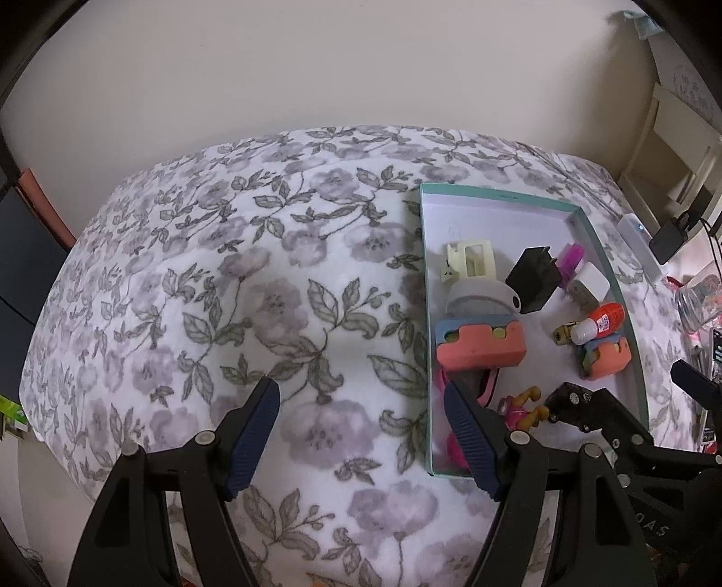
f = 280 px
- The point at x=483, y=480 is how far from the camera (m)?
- 0.068 m
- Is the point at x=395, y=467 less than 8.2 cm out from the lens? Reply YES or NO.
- NO
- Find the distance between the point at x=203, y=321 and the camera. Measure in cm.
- 26.5 cm
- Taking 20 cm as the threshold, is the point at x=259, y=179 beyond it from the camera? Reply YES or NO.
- YES
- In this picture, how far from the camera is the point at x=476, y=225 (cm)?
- 29.2 cm
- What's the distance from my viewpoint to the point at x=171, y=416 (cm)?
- 21.5 cm
